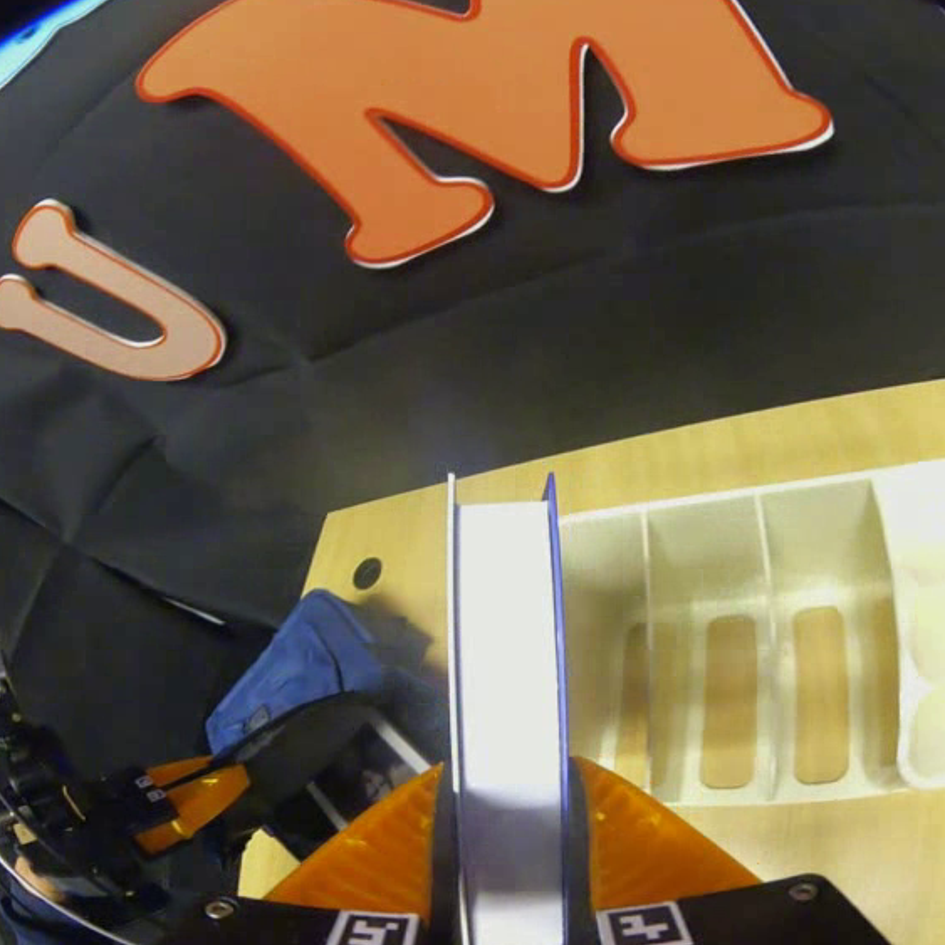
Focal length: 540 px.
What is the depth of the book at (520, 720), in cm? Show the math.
True span ≈ 3.2 cm
Edges: (451, 722), (564, 719)
Span in pixels = √((564 - 451)² + (722 - 719)²) = 113 px
Distance = focal length · true span / span in pixels = 540 · 3.2 / 113 = 15.3 cm
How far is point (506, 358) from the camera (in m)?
0.50
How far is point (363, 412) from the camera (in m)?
0.59
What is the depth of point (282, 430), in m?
0.60
